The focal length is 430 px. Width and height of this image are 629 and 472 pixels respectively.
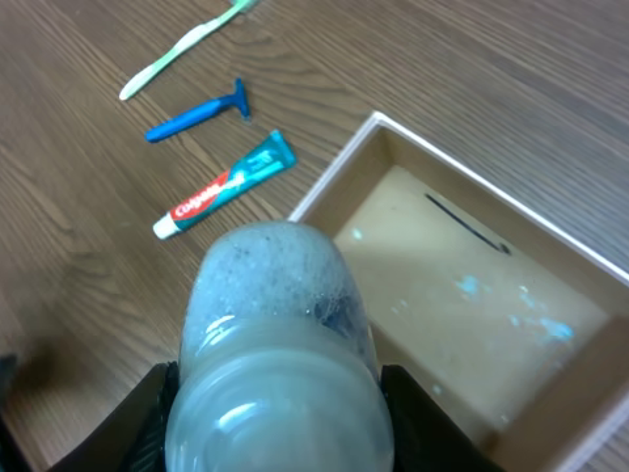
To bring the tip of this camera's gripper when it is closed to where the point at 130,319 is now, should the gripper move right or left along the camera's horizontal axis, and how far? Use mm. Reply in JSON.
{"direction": "left", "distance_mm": 174}

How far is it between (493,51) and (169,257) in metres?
0.330

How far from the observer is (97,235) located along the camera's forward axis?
0.432 metres

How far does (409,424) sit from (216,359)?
3.4 cm

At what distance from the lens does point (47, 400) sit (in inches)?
16.60

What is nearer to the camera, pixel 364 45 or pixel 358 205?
pixel 358 205

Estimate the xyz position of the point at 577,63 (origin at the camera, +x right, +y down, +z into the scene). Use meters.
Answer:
(0.191, -0.126, 0.324)

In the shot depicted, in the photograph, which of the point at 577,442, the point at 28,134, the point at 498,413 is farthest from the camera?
the point at 28,134

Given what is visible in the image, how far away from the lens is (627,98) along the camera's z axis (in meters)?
0.312

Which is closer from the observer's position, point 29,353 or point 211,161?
point 211,161

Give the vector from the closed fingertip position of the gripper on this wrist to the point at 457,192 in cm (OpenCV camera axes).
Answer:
(10.9, -6.6, 21.5)

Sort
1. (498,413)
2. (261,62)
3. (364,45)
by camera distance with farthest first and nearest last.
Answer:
(261,62), (364,45), (498,413)

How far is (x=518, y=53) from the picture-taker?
1.108 ft

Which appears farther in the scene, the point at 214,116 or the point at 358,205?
the point at 214,116

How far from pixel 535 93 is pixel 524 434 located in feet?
0.784

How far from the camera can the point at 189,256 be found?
39.6 cm

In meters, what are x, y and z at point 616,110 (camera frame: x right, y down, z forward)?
(0.210, -0.088, 0.313)

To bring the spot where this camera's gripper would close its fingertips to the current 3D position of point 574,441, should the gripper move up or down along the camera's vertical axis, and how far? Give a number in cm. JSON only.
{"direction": "down", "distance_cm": 6.2}

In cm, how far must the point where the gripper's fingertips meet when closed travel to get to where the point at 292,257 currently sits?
3.0

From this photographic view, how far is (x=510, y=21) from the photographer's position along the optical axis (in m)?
0.342

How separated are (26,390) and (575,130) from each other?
1.851 ft

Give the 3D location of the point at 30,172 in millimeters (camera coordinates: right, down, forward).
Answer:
(-337, -75, 474)

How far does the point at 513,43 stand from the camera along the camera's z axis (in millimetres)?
339

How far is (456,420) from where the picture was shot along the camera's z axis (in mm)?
314

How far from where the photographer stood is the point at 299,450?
6.6 centimetres

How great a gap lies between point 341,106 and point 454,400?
0.251m

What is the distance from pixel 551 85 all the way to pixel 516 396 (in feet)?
0.742
